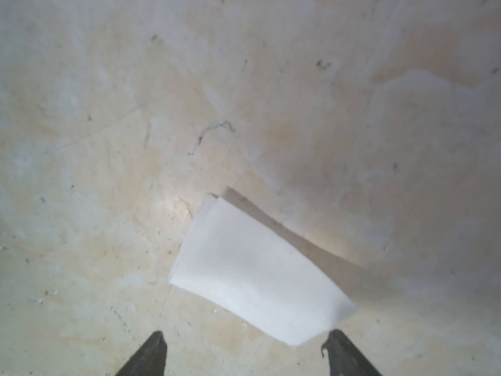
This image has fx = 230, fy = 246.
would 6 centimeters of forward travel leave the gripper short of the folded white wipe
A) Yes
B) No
B)
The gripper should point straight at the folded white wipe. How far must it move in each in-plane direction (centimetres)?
0.4 centimeters to the right, then 0.5 centimeters up
